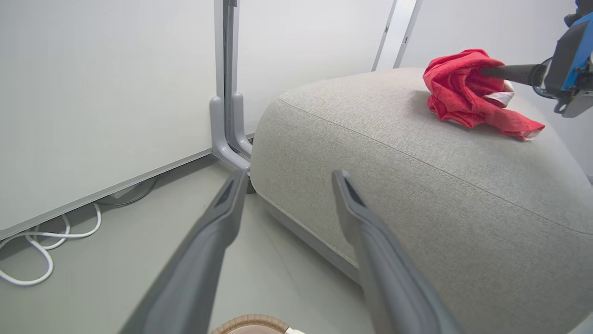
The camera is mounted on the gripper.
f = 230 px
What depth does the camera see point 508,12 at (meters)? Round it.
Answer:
0.91
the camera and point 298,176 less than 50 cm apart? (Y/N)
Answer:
Y
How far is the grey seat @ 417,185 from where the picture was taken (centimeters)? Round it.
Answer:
29
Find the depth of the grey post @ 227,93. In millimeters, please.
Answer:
680
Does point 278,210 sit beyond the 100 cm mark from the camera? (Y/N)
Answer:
N
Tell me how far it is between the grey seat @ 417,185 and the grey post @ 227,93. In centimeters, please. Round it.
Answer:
58
